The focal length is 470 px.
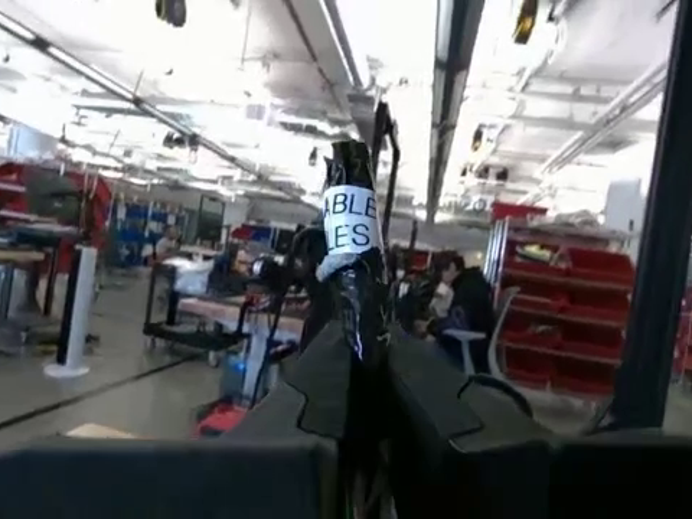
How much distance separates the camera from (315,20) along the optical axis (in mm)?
3418

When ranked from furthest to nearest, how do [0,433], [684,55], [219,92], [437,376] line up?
1. [219,92]
2. [0,433]
3. [684,55]
4. [437,376]

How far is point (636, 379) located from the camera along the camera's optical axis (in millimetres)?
434

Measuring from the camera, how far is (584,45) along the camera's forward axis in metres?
3.45

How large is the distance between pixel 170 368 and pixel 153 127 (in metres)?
2.60

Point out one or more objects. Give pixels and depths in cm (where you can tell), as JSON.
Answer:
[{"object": "white label", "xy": [348, 229], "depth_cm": 8.8}, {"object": "cables", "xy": [348, 274]}]

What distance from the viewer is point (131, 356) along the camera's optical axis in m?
3.53

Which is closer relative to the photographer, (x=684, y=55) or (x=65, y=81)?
(x=684, y=55)

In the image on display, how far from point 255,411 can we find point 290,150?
5097 millimetres

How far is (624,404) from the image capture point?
452 millimetres

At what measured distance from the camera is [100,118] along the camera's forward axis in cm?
452.2

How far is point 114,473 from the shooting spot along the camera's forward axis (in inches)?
1.34

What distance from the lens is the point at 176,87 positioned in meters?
4.54

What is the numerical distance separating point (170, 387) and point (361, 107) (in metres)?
2.93

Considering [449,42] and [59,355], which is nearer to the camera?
[449,42]

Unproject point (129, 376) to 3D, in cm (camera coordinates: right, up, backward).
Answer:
(-147.6, -79.8, -308.3)

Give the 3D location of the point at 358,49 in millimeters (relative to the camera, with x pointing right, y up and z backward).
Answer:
(87, 1567, -3498)

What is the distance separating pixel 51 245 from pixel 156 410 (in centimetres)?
172.3
